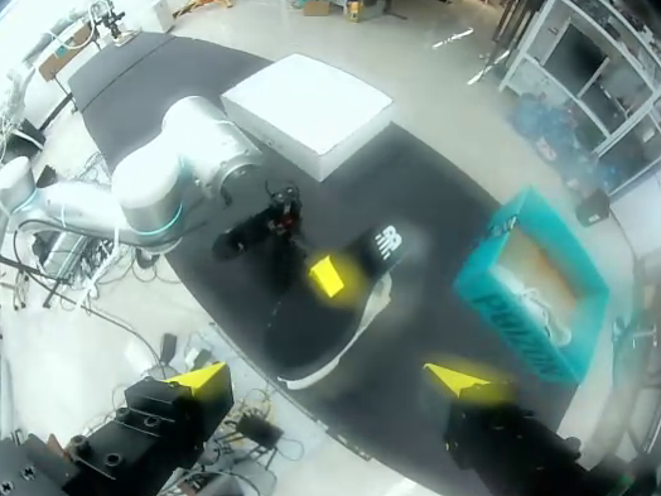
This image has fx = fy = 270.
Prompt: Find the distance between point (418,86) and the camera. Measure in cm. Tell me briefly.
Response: Point (418,86) appears at a camera distance of 189 centimetres.

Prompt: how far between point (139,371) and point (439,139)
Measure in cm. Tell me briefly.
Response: The estimated distance from point (439,139) to point (139,371) is 246 centimetres.

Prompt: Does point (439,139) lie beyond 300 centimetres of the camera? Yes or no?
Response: No.

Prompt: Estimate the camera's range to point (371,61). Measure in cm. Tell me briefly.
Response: From the viewpoint of this photo, point (371,61) is 200 centimetres away.

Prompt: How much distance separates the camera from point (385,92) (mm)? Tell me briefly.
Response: The range from the camera to point (385,92) is 1836 millimetres.

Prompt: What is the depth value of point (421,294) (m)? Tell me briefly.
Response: The range from the camera to point (421,294) is 0.55 metres.

